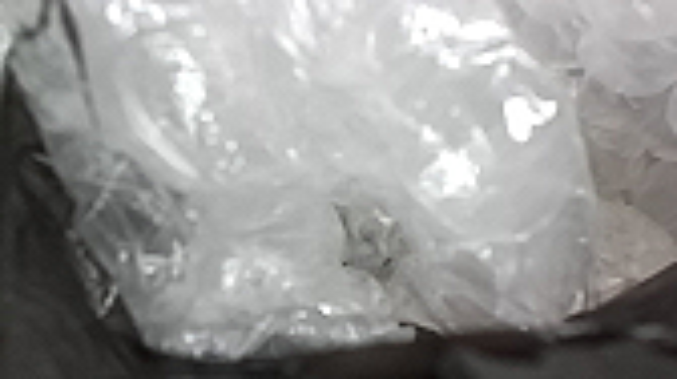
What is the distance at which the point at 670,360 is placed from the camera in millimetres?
88
